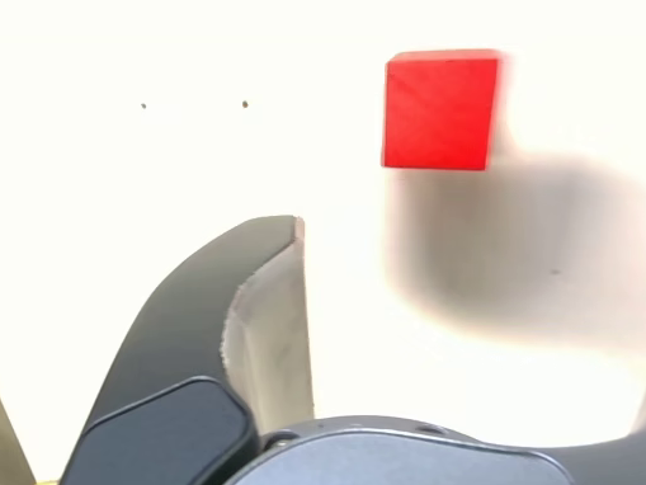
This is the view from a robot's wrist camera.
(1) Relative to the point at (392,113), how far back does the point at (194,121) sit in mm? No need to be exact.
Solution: 65 mm.
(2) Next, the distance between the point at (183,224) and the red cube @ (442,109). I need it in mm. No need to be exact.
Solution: 166 mm.
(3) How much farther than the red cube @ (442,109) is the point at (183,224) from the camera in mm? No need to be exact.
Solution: 99 mm.
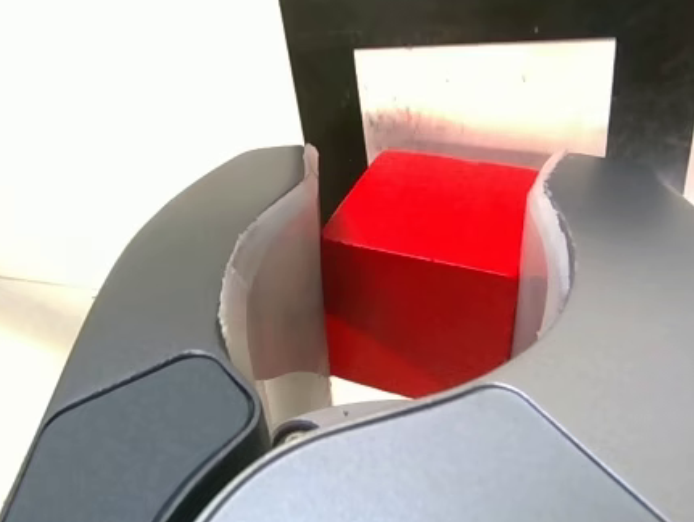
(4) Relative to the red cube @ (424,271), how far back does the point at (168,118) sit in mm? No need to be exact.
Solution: 71 mm.
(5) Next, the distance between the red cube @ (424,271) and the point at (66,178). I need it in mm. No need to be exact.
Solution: 152 mm.
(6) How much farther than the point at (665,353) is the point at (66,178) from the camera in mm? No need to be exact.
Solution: 146 mm.
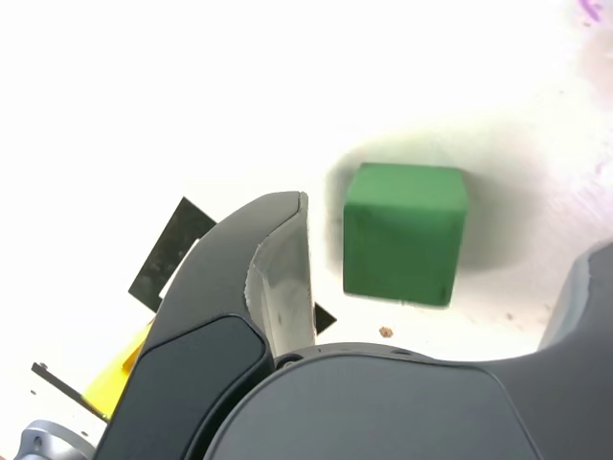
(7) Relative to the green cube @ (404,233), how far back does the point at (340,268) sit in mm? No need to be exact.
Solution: 65 mm.
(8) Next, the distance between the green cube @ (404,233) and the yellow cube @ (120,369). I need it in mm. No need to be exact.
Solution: 122 mm.
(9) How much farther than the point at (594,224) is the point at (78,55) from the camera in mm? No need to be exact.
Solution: 32 mm.
